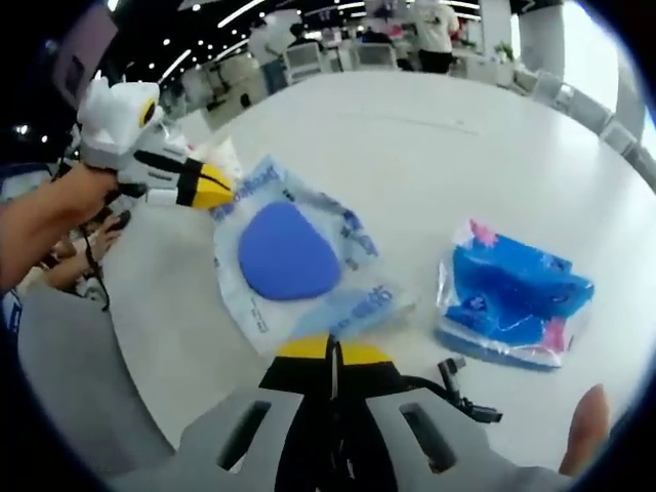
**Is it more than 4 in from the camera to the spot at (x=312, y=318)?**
yes

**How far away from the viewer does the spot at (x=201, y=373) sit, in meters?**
approx. 0.141 m

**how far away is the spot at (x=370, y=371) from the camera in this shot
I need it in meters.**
approx. 0.077 m

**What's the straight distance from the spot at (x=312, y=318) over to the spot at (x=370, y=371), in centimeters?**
approx. 7.5 cm

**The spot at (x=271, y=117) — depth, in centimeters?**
approx. 51.0 cm

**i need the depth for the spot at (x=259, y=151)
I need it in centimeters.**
approx. 37.1 cm

